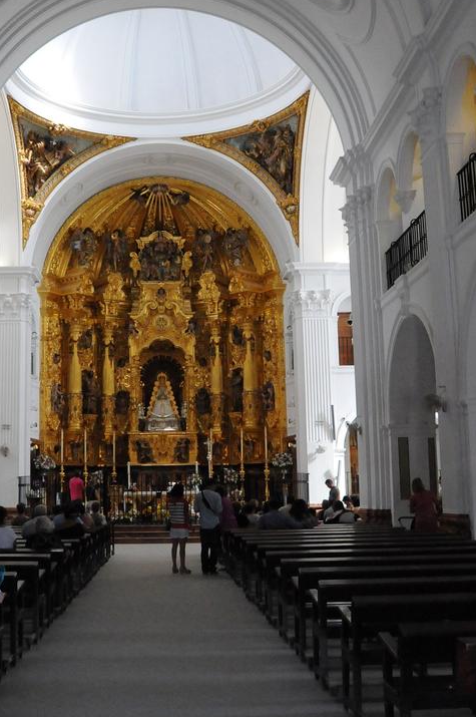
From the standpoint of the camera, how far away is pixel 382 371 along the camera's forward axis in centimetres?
1697

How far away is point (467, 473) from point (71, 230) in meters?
19.3

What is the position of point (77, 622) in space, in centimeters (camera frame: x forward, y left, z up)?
(965, 163, -266)

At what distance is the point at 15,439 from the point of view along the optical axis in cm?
2561

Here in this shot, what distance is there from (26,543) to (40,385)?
58.0 ft

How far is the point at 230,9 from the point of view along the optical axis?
1781cm

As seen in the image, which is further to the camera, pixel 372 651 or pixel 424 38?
pixel 424 38

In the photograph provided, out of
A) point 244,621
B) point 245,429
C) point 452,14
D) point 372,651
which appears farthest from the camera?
point 245,429

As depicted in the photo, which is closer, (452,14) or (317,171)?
(452,14)

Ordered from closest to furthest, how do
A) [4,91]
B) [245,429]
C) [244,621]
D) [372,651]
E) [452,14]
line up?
[372,651]
[244,621]
[452,14]
[4,91]
[245,429]

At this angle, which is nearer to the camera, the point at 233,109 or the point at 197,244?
the point at 233,109

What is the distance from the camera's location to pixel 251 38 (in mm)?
25594

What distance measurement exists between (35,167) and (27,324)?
4.37m

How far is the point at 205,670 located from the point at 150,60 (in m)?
22.1

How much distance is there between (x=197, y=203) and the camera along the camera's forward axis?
30.3 m

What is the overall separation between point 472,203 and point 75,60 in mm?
16698

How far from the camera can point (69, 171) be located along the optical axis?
26.4 metres

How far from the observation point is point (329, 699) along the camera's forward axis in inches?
251

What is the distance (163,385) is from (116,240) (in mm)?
4951

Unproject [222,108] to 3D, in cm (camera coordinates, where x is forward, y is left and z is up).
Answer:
(2617, 42, 693)

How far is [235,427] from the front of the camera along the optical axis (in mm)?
29903

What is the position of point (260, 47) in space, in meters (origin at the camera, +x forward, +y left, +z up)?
(25.62, -0.60, 8.45)

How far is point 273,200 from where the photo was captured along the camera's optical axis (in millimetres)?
26728
